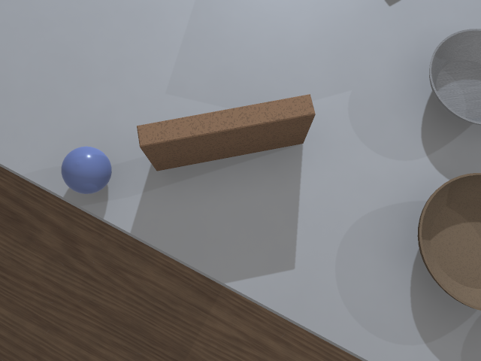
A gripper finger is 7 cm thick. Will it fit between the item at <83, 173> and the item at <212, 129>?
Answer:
Nope.
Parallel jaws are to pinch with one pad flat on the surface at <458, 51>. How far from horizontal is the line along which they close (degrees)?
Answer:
36°.
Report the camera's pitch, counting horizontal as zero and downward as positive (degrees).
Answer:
75°.
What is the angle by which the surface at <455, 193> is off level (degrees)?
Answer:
40°.
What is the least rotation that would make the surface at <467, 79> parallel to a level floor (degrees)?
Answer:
0°.
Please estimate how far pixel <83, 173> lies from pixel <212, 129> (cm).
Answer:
11 cm.
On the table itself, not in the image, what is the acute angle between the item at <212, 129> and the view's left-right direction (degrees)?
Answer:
11°.
